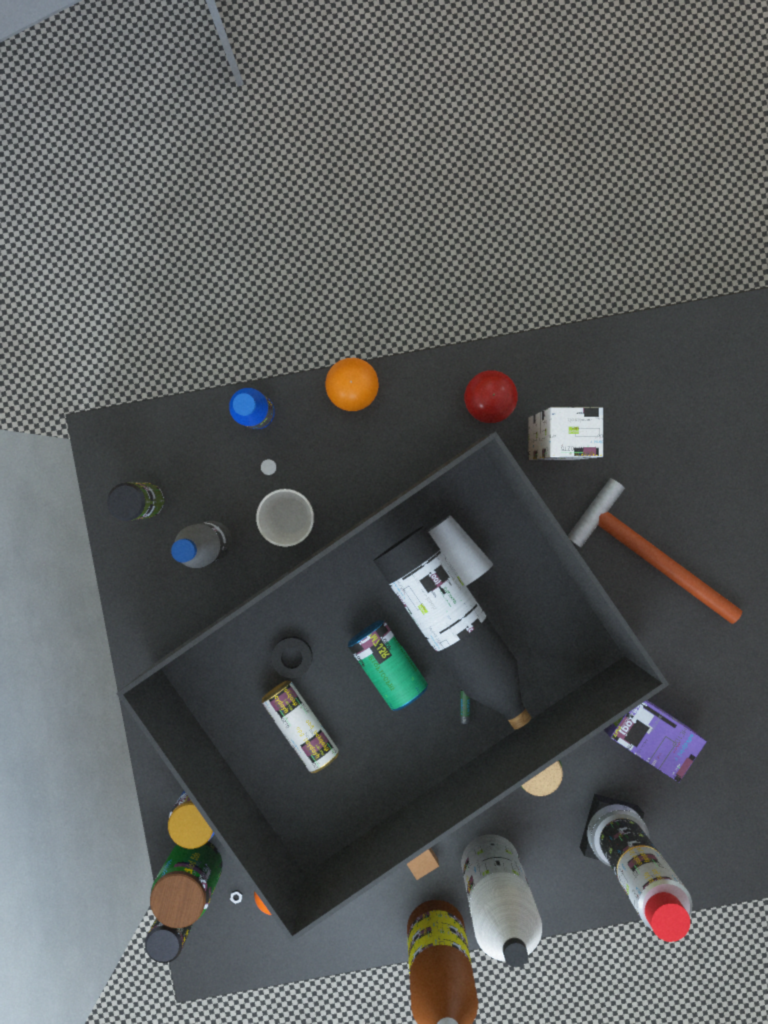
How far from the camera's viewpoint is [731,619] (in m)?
1.559

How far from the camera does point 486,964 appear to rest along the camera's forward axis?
7.528 feet

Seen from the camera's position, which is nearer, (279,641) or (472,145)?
(279,641)

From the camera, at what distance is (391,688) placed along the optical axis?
1.517m

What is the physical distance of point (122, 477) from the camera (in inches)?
62.00

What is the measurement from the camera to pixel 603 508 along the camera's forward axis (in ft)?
5.085

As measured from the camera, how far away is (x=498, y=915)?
133.4cm

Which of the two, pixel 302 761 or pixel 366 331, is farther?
pixel 366 331

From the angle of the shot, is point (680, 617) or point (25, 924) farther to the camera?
point (680, 617)

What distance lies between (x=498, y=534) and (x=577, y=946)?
47.00 inches

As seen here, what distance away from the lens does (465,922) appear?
1.594 meters

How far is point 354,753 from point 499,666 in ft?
0.950

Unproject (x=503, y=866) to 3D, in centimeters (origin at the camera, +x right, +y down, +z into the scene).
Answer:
(16.7, 49.4, 145.7)

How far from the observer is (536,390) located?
1.571 metres

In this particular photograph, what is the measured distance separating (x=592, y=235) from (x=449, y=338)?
0.378m

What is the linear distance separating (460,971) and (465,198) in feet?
5.084

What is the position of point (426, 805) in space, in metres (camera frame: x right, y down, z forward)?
(0.062, 0.427, 1.521)

